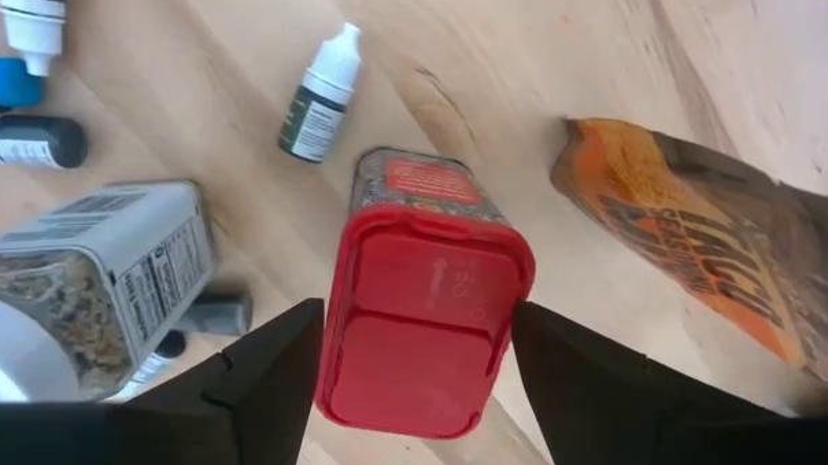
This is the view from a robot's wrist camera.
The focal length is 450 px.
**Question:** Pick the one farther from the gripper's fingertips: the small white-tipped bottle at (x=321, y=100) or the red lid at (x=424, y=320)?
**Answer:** the small white-tipped bottle

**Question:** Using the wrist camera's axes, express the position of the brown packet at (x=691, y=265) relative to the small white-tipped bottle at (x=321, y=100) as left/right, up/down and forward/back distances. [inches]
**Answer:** 4.0 inches right, 2.2 inches down and 1.6 inches back

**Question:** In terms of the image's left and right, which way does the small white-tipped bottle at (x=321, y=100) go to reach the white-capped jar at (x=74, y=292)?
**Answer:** left

